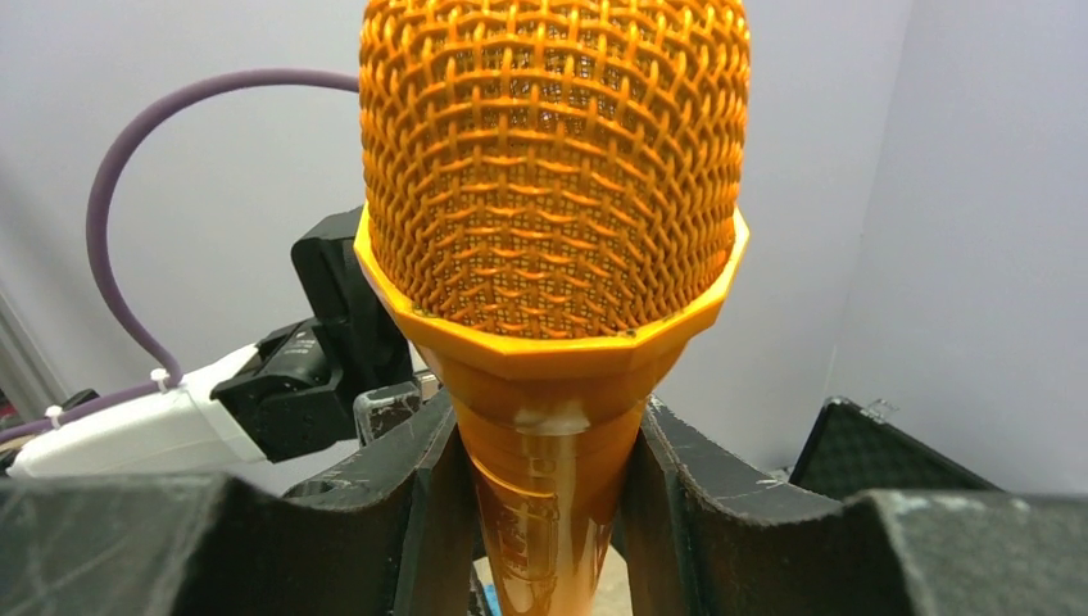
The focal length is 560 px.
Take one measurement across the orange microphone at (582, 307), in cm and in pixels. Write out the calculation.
Actual size ~ 4.3 cm
Opposite edges: (386, 306), (718, 308)
Apparent size = sqrt((718 - 386)**2 + (308 - 306)**2) = 332 px
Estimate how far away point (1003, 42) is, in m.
0.538
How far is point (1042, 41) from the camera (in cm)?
50.6
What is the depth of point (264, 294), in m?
0.651
